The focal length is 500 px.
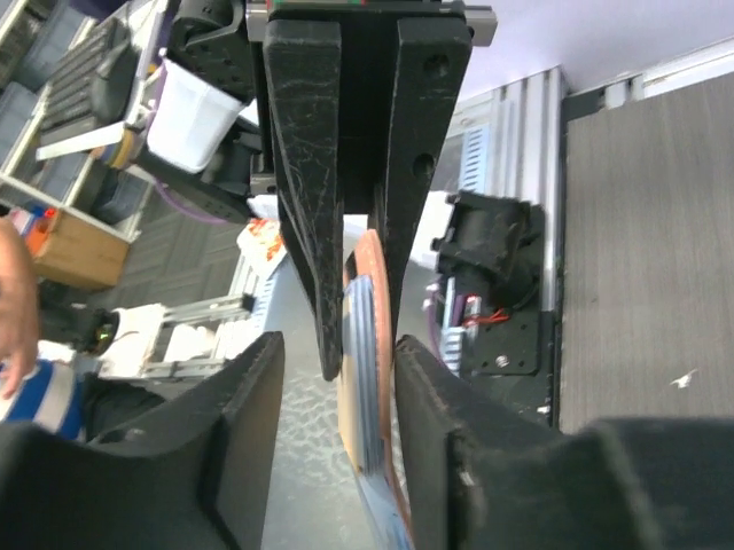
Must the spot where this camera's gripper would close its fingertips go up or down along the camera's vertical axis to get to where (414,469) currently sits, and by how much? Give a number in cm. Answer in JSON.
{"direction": "down", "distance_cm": 1.9}

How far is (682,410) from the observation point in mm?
415

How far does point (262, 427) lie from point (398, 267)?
0.284ft

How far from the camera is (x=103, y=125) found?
1.859ft

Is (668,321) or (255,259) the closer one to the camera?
(668,321)

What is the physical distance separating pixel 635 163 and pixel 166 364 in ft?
2.622

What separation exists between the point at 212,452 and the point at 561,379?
476 mm

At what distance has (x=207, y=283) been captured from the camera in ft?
8.592

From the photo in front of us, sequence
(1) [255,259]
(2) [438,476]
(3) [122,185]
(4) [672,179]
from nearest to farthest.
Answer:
(2) [438,476] < (4) [672,179] < (1) [255,259] < (3) [122,185]

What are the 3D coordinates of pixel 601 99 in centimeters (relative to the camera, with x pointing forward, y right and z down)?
(61.7, 28.6, -21.5)

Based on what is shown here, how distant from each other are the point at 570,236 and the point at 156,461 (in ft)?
1.823

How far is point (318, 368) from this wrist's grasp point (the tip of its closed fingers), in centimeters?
55.3

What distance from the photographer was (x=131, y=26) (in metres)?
0.584

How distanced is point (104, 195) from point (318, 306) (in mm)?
3939

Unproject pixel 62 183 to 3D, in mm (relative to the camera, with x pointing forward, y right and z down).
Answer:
(3321, -2101, -629)

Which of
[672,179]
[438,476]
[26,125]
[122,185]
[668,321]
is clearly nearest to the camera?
[438,476]

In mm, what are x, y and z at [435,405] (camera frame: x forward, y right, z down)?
(88, 12, 23)

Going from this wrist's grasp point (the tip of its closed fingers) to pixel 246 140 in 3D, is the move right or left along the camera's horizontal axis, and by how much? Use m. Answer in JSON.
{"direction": "left", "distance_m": 0.111}

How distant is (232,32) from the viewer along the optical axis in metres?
0.244

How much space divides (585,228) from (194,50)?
433 millimetres

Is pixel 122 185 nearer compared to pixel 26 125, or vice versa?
pixel 26 125

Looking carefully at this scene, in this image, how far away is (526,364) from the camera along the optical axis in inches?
19.79

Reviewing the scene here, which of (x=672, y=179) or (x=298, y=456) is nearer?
(x=672, y=179)

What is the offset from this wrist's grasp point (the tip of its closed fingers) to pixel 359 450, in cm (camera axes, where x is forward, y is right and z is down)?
(-0.2, 0.7, 3.3)

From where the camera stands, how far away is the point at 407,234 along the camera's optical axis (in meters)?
0.173

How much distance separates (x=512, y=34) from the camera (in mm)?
624

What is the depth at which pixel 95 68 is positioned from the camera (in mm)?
598
